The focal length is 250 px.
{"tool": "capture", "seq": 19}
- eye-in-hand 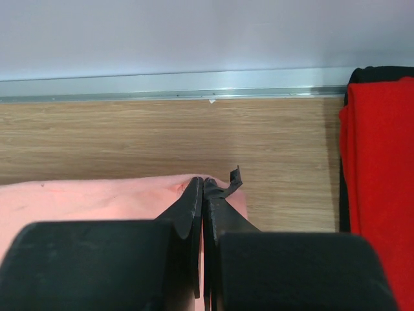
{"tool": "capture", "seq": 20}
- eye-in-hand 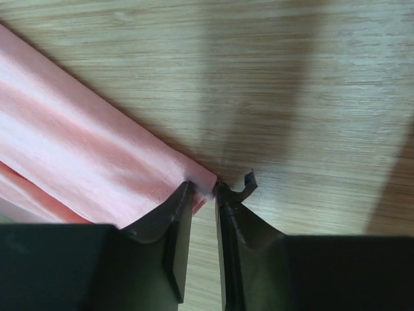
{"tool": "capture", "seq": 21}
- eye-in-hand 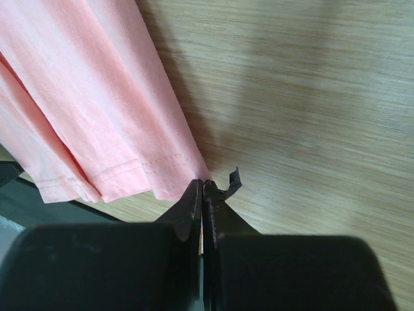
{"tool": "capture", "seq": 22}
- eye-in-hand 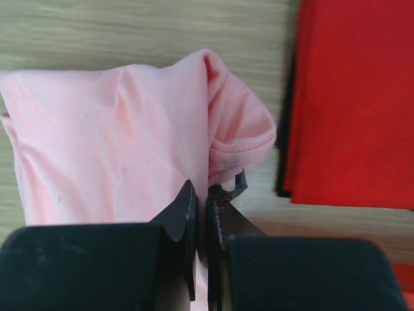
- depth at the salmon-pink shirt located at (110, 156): 228mm
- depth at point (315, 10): 200mm
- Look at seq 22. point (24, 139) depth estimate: 234mm
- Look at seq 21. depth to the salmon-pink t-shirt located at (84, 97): 179mm
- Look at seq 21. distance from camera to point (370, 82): 103mm
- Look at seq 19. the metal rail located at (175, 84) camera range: 278mm
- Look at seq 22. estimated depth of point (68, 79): 220mm
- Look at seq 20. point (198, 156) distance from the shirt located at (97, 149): 60mm
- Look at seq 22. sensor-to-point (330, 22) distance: 201mm
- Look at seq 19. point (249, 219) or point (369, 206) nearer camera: point (369, 206)
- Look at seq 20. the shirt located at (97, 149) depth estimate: 148mm
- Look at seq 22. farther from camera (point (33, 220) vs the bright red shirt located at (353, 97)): point (33, 220)
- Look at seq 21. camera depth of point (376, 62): 98mm
